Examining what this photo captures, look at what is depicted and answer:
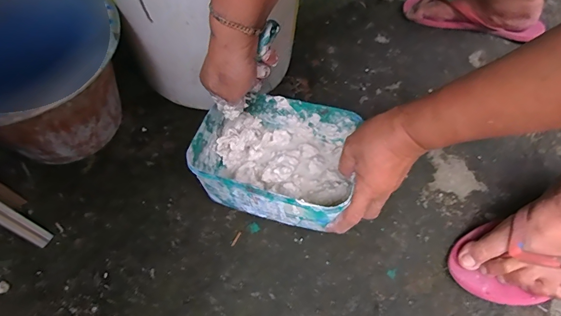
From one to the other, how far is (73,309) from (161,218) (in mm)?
137

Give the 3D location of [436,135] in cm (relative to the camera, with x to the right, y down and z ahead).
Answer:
(14.2, -2.1, 32.1)

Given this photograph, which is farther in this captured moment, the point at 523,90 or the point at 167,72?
the point at 167,72

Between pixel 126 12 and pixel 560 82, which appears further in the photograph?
pixel 126 12

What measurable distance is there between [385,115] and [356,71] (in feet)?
0.98

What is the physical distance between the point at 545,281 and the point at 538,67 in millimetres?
252

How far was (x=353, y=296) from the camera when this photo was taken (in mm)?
393

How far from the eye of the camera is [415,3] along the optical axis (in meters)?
0.72

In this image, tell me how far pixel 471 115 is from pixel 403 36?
45.9 cm

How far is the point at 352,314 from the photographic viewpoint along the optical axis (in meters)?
0.38

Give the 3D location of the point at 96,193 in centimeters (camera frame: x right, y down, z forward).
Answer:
(-25.9, 5.0, 49.3)

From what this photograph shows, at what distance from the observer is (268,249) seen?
43.0 cm

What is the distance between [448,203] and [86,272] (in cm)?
46.1

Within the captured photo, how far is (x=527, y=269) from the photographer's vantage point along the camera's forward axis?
1.234 ft

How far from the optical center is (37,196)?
1.624 feet

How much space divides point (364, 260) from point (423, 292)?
0.235 ft

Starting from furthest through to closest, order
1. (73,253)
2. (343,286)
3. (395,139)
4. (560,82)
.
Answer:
1. (73,253)
2. (343,286)
3. (395,139)
4. (560,82)

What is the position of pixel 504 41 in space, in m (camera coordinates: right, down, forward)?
(0.417, -0.217, 0.655)

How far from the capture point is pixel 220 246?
0.43m

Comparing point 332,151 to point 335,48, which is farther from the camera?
point 335,48

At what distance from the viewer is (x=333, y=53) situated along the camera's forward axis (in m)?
0.66

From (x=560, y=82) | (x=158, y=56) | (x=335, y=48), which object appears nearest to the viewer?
(x=560, y=82)

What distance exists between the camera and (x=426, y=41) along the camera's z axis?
66.9cm
